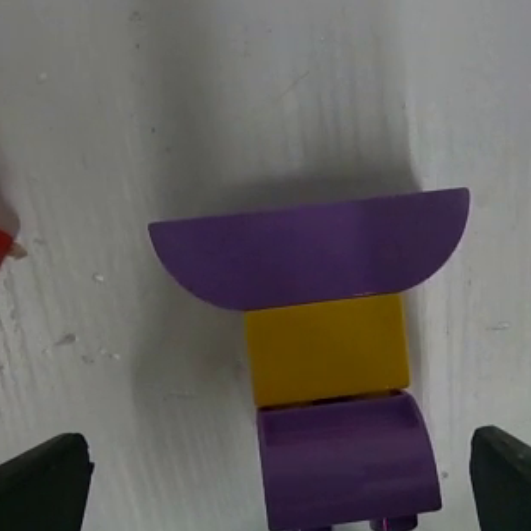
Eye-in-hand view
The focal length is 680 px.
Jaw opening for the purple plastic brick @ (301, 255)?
0.7 in
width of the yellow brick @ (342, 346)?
0.7 in
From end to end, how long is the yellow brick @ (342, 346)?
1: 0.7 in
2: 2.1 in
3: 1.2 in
3
